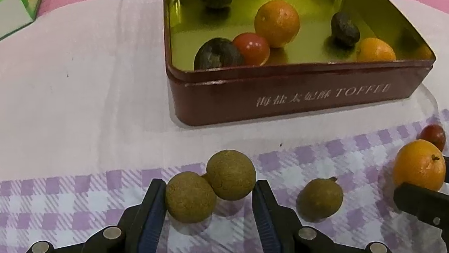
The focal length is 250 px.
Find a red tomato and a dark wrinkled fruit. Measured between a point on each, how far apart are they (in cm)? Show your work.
Red tomato: pixel (253, 47), depth: about 18.0 cm
Dark wrinkled fruit: pixel (217, 52), depth: about 17.2 cm
Gap in the image plane: about 2.8 cm
Depth gap = 18.0 - 17.2 = 0.8 cm
Straight-line distance = sqrt(gap in the image plane^2 + depth gap^2) = sqrt(2.8^2 + 0.8^2) = 2.9 cm
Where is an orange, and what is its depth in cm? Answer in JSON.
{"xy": [278, 18], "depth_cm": 18.6}
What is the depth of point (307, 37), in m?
0.226
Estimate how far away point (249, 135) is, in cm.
16.8
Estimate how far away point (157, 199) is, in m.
0.102
